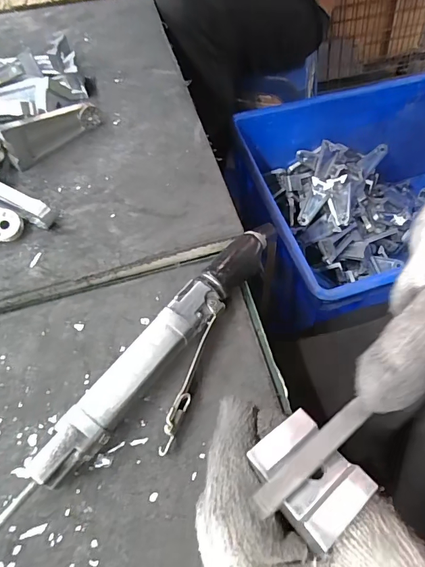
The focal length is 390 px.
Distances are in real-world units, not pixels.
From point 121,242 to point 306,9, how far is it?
674 millimetres

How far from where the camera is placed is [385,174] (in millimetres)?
889

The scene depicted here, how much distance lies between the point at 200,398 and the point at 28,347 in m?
0.13

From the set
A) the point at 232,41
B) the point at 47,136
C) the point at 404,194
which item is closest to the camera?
the point at 47,136

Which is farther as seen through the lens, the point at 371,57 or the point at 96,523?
the point at 371,57

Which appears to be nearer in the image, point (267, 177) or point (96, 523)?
point (96, 523)

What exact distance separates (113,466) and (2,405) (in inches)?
3.43

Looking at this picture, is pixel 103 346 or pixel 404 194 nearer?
pixel 103 346

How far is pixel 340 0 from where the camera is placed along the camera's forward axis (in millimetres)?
1270

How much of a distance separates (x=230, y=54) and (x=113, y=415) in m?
0.62

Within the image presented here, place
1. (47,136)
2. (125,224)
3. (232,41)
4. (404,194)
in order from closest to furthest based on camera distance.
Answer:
(125,224) < (47,136) < (232,41) < (404,194)

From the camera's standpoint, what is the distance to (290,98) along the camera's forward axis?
0.95 meters

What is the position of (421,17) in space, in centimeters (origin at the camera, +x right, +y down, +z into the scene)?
(83.3, -106.4, 138.6)

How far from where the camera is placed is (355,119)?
746mm

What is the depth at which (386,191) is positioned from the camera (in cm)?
84.1

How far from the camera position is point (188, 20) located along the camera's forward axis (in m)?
0.55

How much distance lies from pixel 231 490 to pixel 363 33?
1.71 metres

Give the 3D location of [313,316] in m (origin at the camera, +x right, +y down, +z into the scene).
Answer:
(0.136, 0.042, 0.507)

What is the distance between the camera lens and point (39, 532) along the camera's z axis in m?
0.25

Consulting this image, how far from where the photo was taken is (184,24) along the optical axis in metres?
0.55

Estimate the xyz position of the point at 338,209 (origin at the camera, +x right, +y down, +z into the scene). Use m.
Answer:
(0.256, -0.152, 0.753)

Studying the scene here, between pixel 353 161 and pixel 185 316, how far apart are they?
67.4 cm

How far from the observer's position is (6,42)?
1.745 ft
